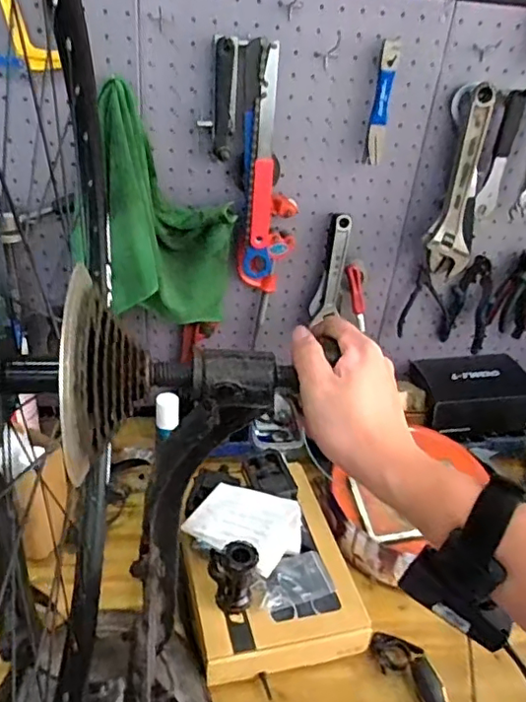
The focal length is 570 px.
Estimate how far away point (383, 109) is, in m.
0.841
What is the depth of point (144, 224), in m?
0.808
